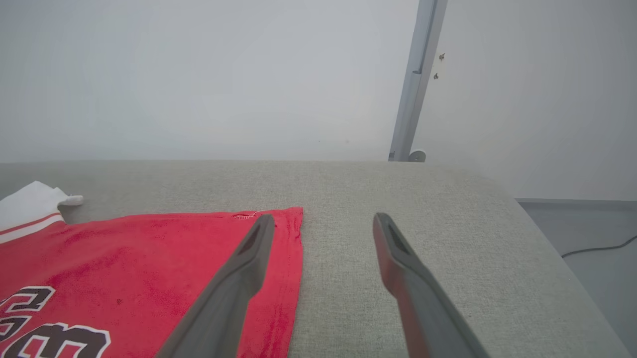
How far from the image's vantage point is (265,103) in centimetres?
53.3

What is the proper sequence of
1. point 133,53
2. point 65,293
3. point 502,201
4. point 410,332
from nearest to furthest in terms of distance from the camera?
point 410,332 < point 65,293 < point 502,201 < point 133,53

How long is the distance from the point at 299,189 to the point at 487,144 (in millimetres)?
585

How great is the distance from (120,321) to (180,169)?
9.51 inches

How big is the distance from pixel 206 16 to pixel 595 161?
1.073 metres

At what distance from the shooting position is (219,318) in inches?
2.46

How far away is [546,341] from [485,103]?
1.780 feet

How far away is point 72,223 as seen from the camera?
11.67 inches

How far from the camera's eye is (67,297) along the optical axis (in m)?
0.207

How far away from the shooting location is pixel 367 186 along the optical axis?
343 millimetres

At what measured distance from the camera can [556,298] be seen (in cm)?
22.2

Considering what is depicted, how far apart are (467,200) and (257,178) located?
29.4cm

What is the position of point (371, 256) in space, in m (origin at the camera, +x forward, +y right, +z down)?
(0.255, 0.054, 0.083)

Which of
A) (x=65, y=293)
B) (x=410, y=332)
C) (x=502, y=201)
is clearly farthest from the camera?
(x=502, y=201)

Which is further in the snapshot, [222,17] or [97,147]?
[97,147]

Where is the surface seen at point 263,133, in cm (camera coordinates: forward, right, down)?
(57.6, -13.2, -10.3)

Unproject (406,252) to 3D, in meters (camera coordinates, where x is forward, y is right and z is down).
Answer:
(0.083, 0.030, 0.026)

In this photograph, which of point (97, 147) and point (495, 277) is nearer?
point (495, 277)

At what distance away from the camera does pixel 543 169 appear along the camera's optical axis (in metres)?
0.704

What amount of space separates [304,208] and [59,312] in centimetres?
25.0

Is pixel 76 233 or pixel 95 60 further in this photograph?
pixel 95 60

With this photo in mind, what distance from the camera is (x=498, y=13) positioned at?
46.1 cm

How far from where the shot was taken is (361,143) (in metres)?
0.603
